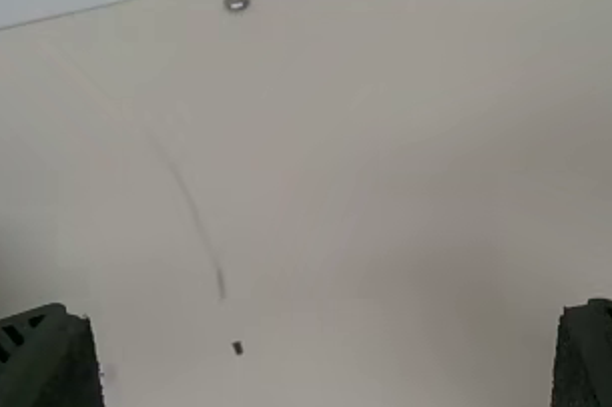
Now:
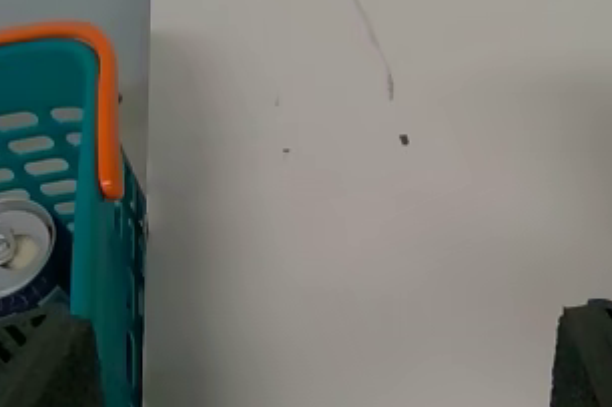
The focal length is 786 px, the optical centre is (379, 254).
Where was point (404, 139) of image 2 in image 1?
[243, 349]
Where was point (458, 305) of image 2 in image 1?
out of view
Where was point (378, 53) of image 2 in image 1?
[204, 239]
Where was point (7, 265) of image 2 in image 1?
out of view
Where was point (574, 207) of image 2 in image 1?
out of view
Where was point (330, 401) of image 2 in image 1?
out of view
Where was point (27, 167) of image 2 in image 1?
out of view
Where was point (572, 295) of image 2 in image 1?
out of view
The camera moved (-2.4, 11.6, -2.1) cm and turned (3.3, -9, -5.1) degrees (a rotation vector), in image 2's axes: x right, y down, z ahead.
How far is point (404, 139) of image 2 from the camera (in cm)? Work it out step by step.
In image 1: (243, 349)
Lens distortion: small
Corrected for the turn = (243, 349) rotated by (-3.3, 9, 5.1) degrees = (357, 387)
Parallax in y = 387 - 139 = 248 px
Pixels from centre = 387 - 254 = 133 px
Depth = (focal length * move down - pixels from centre * move ahead) / parallax = (786 * 11.6 - 133 * (-2.1)) / 248 = (9117.6 - (-279.3)) / 248 = 9396.9 / 248 = 37.9 cm
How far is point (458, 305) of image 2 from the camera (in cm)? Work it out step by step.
In image 1: out of view, so can't triangulate
Depth by eye: about 33.6 cm
